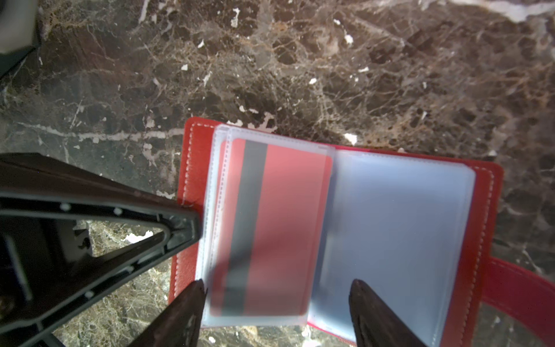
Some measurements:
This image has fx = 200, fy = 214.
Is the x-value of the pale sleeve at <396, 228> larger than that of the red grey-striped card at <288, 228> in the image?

yes

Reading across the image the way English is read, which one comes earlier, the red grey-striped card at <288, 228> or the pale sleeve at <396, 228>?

the red grey-striped card

